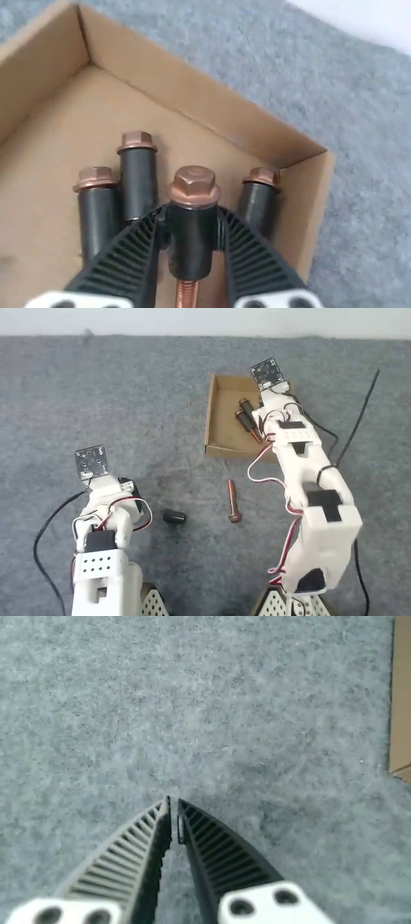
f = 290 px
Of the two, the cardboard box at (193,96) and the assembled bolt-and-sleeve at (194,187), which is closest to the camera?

the assembled bolt-and-sleeve

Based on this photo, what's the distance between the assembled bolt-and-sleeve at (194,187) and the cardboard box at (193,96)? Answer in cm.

approximately 9.6 cm

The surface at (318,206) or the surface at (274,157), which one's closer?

the surface at (318,206)

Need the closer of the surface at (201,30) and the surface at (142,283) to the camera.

the surface at (142,283)

